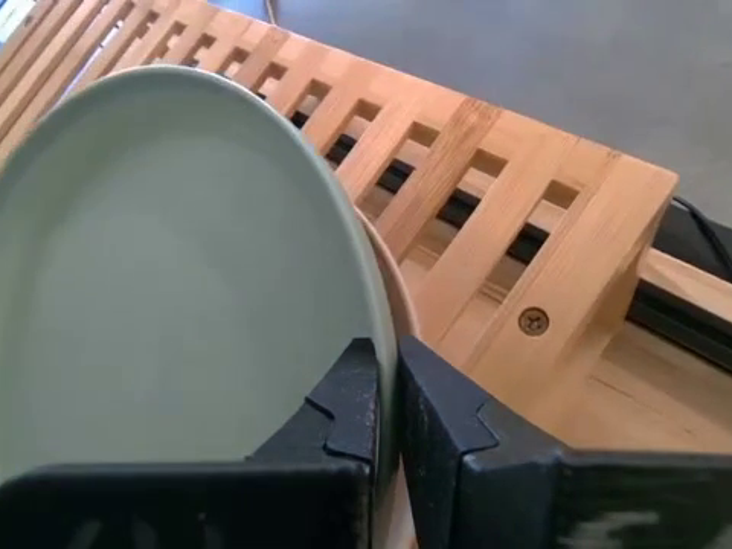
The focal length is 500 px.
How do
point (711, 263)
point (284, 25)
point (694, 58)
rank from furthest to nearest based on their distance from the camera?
1. point (284, 25)
2. point (694, 58)
3. point (711, 263)

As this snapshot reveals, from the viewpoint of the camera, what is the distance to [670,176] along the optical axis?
14.2cm

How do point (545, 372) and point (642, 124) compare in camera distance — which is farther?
point (642, 124)

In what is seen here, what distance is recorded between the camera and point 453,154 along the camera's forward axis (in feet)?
0.55

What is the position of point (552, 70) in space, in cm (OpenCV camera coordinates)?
(48.7, -53.4, 131.9)

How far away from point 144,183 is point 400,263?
87mm

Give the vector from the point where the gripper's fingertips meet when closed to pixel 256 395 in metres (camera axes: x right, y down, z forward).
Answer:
(-0.034, 0.015, 0.024)

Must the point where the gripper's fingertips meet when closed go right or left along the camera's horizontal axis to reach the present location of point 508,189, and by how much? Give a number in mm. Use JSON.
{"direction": "right", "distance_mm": 40}

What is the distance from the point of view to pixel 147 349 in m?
0.16

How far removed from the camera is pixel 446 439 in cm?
6.7

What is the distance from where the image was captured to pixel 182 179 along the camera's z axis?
146mm

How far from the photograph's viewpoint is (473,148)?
16.6cm

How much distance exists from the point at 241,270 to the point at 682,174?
1240mm

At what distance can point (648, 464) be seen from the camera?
0.121ft

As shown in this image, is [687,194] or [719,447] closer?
[719,447]

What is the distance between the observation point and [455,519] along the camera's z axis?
0.07 metres

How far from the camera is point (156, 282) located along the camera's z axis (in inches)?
6.11

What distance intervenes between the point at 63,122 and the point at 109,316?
6.6 centimetres

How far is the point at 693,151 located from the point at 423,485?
130.2cm

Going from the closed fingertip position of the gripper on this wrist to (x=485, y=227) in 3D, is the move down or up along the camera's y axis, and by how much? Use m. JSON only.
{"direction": "up", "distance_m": 0.033}

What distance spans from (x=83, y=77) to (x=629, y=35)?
4.545ft

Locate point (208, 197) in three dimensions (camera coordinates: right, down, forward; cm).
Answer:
(-4.6, -2.2, 14.2)

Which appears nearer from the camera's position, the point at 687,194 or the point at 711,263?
the point at 711,263

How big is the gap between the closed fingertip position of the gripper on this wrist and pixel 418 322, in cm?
4.4

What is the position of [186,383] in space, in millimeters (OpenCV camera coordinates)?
(-55, 33, 148)

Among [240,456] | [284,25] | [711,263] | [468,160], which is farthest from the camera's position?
[284,25]

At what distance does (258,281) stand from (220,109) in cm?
4.9
